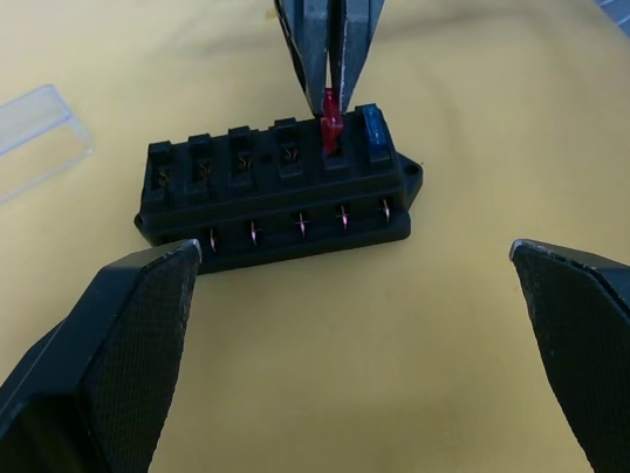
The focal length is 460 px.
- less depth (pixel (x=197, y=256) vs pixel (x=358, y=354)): Pixel (x=197, y=256).
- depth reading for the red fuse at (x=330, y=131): 14.8 centimetres.
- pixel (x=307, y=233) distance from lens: 15.7 centimetres.
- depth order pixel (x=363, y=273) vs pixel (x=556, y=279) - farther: Pixel (x=363, y=273).
